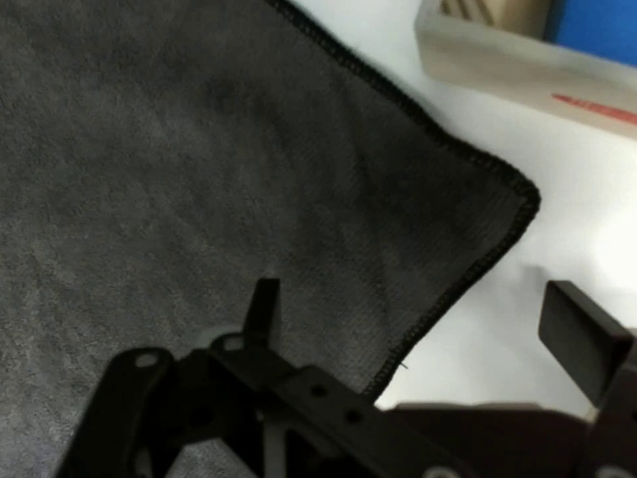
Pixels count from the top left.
Where in the image do you see the towel, and how far from the camera (in m)?
(121, 200), 0.214 metres
what is distance of pixel (553, 407) to the camera
Give it in m.
0.187
Let me check the distance from pixel (386, 342) to pixel (343, 243). Give it in m.
0.043
